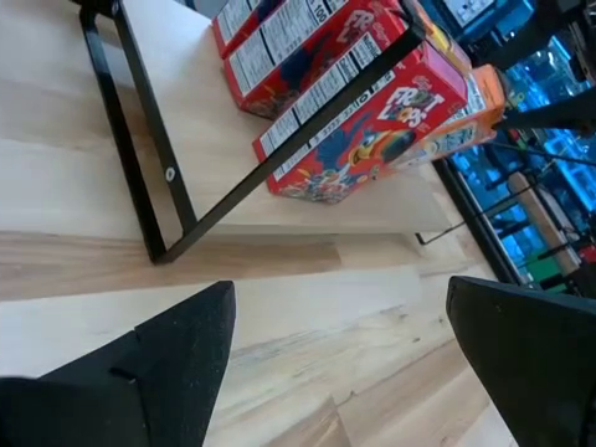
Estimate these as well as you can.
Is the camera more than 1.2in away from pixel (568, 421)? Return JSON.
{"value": true}
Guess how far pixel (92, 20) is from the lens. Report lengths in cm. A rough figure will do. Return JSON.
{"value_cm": 28}
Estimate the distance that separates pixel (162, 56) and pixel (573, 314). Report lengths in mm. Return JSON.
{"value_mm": 241}
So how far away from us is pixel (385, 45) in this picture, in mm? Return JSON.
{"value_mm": 199}
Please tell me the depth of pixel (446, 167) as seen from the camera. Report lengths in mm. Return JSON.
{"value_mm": 729}
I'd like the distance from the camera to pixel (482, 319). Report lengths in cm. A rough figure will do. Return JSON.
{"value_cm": 9}
